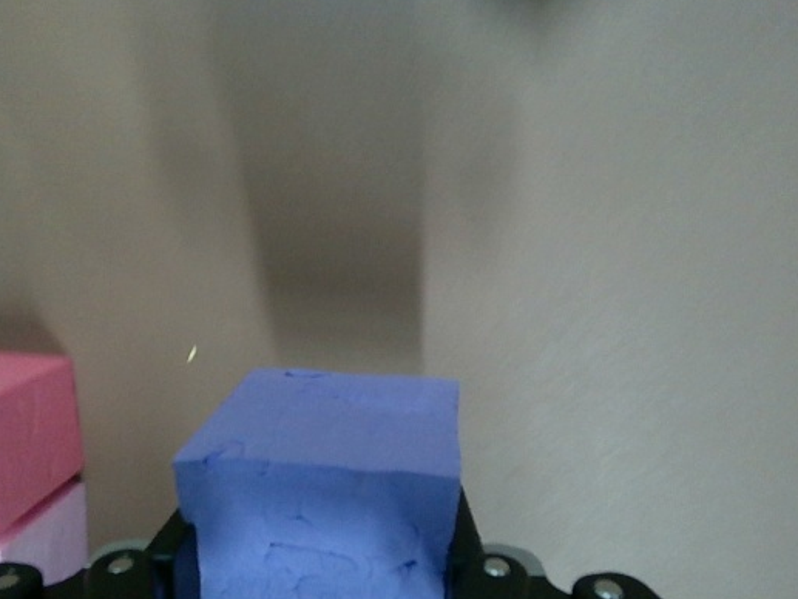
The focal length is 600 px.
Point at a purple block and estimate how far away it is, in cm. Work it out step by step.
Location: (318, 483)
Edges: (187, 519), (454, 519)
Size in the image = 454 - 187 = 267 px
Real size ≈ 5.9 cm
Depth = focal length * real size / size in the image = 600 * 5.9 / 267 = 13.3 cm
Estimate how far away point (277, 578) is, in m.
0.127
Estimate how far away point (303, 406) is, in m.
0.147
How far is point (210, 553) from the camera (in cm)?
12.8
